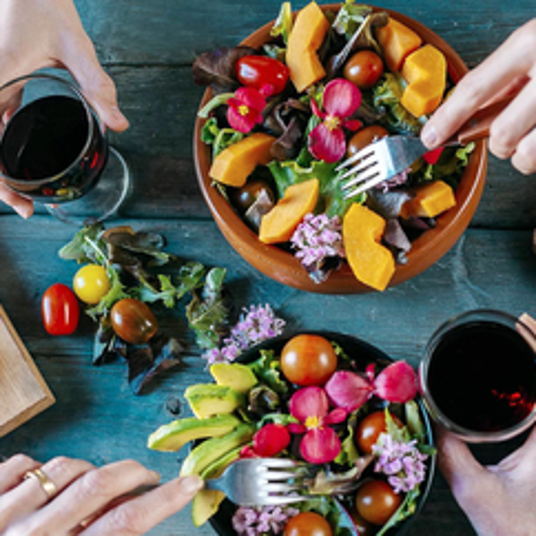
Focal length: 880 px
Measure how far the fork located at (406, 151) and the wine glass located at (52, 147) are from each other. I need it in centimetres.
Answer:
It's about 23.7 centimetres.
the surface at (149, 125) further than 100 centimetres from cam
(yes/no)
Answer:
No.
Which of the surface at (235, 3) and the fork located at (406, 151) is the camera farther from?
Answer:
I'd go with the surface at (235, 3).
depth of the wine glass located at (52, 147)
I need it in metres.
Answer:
0.580 metres.
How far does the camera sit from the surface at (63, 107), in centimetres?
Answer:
About 57.6 centimetres.
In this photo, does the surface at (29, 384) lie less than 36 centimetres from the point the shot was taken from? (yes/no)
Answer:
No.
